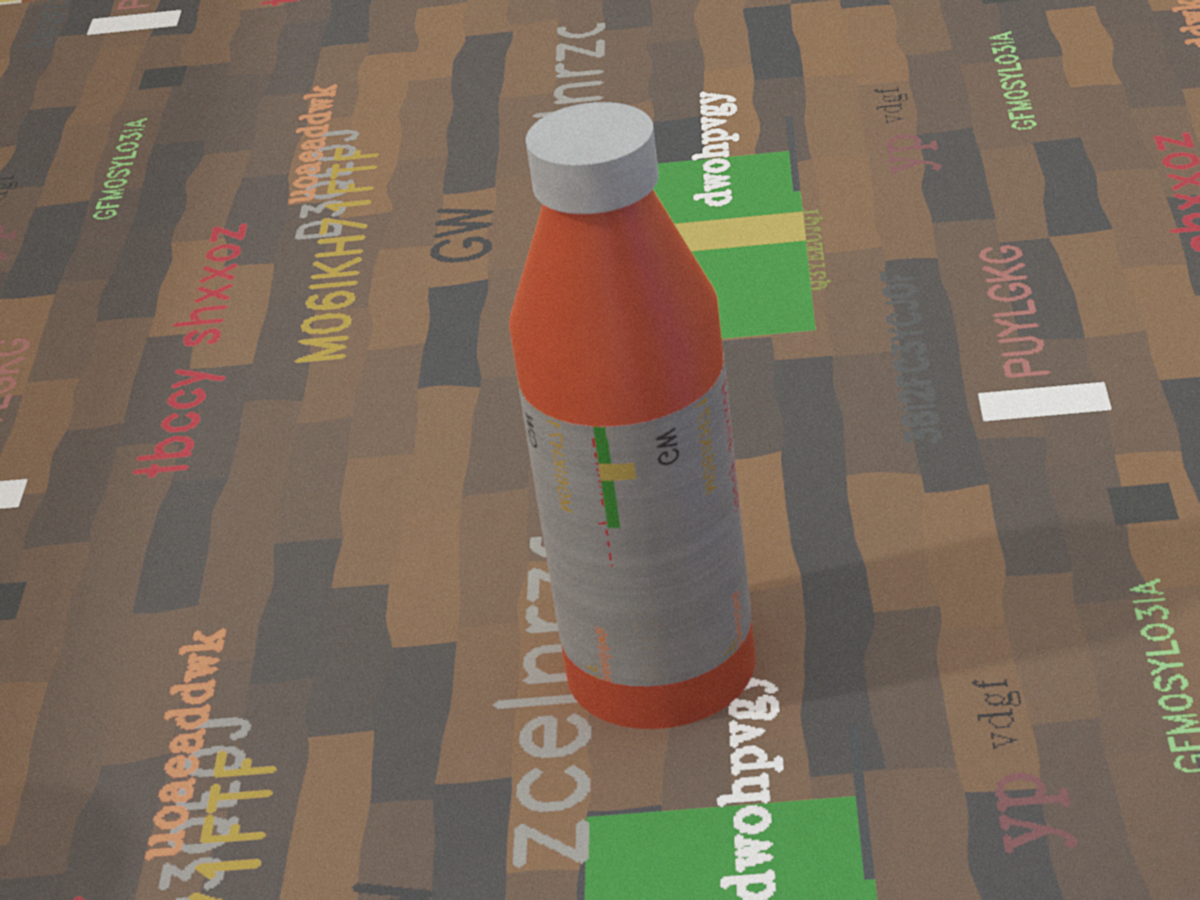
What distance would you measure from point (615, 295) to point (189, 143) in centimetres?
41.4

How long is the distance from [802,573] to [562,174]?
174 mm

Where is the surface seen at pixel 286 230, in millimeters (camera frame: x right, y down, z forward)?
(-112, -78, 910)

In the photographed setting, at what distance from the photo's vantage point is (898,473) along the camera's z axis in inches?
29.51

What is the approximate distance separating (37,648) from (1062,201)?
0.373 metres

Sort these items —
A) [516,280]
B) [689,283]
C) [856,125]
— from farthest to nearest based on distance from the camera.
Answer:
[856,125]
[516,280]
[689,283]

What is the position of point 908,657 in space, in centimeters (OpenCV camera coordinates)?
(8.2, 5.5, 68.2)

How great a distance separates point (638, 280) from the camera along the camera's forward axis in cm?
60.1

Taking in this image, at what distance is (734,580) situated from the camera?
65.9 cm

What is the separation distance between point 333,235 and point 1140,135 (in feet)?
0.938

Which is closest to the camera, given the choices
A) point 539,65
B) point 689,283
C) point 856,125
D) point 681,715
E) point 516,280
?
point 689,283

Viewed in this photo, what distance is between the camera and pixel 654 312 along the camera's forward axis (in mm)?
604

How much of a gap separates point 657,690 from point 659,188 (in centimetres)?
28.6

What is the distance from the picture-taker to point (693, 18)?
1010 millimetres

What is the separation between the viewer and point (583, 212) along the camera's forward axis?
593 mm

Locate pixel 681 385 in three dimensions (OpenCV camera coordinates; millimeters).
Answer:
(20, -16, 614)

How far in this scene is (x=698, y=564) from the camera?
644 millimetres

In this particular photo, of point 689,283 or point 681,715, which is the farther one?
point 681,715

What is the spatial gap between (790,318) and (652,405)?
0.220m

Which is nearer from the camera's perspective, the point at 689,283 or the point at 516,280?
the point at 689,283

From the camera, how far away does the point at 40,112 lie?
1.010m

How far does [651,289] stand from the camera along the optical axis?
0.603m

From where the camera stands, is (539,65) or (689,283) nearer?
(689,283)
